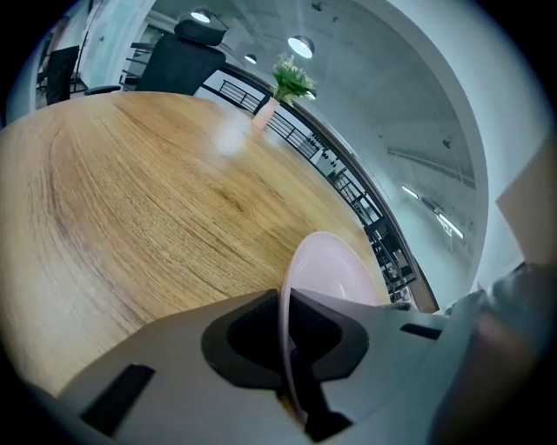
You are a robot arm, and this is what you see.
Depth-wise, the surface at column 319, row 105 exceeds the pink plate at column 335, row 270 by 139.6 inches.
The surface at column 333, row 254 sits 7.1 inches from the camera.
Of the surface at column 202, row 163 and the surface at column 161, row 173, the one in front from the camera's view is the surface at column 161, row 173.
The camera sees the surface at column 357, row 155 at a depth of 176.1 inches.
The estimated depth of the surface at column 191, row 181 from the camera is 4.7 inches.
